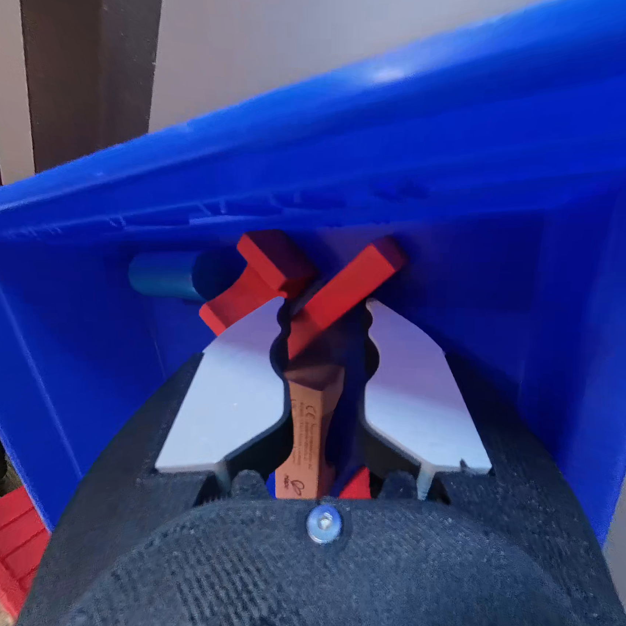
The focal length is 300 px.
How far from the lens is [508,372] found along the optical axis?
0.124 m

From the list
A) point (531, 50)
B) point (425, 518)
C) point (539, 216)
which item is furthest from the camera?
point (539, 216)

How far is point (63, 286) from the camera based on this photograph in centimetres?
20.6

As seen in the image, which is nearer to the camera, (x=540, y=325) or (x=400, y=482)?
(x=400, y=482)

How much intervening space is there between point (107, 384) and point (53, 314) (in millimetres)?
62

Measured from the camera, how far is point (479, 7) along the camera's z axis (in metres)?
0.099

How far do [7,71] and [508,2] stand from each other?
35.0 cm

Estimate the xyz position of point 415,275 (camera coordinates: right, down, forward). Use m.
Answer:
(0.047, -0.017, 0.132)

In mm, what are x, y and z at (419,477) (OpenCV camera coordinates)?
(23, 36, 62)

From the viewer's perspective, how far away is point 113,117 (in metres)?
0.205

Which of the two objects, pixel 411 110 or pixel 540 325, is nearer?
pixel 411 110

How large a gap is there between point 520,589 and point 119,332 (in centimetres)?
26.5

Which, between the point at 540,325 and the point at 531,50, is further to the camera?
the point at 540,325

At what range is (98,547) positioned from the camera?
51 millimetres

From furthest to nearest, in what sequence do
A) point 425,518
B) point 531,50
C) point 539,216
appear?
point 539,216, point 425,518, point 531,50

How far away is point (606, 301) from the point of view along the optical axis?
0.066m

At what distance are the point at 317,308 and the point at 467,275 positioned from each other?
0.065 meters

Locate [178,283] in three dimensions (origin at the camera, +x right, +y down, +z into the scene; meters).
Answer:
(-0.075, -0.016, 0.171)

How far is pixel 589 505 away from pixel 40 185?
16.4cm

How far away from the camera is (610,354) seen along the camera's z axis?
0.222ft

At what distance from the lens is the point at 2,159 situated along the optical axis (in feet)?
0.981

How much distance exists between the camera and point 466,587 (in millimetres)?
41

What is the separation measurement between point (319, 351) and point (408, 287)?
0.207 feet
